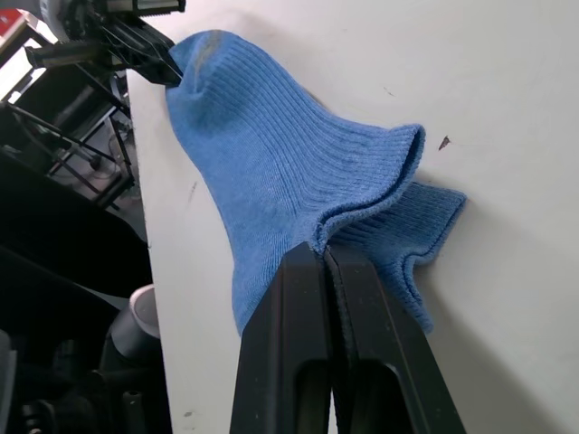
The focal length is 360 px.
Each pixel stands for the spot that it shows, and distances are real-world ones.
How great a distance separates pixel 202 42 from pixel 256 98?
0.187 feet

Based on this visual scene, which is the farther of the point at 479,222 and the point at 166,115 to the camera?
the point at 166,115

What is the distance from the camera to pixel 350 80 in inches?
7.49

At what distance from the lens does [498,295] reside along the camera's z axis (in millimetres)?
105

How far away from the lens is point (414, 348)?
60 mm

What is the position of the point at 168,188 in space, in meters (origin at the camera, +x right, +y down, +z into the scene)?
(-0.083, -0.020, 0.245)

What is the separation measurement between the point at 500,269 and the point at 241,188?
120 millimetres

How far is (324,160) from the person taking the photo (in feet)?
0.48

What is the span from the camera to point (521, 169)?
119mm

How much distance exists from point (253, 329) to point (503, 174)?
0.10 meters

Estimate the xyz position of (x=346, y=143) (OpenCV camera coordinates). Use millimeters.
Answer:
(23, -30, 142)

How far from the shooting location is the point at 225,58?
8.12 inches

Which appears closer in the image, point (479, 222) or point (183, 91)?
point (479, 222)

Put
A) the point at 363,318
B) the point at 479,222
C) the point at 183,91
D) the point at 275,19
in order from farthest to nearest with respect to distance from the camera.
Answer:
the point at 275,19 → the point at 183,91 → the point at 479,222 → the point at 363,318

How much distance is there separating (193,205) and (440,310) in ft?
0.51

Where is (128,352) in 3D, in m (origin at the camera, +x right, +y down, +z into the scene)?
(-0.156, 0.131, 0.343)

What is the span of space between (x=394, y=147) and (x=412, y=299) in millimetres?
47

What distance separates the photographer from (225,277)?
172mm

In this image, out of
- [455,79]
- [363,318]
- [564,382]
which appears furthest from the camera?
[455,79]

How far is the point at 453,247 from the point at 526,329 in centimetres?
3.0

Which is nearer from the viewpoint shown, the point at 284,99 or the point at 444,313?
the point at 444,313

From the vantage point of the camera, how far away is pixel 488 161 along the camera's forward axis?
126 millimetres

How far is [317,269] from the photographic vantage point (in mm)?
74
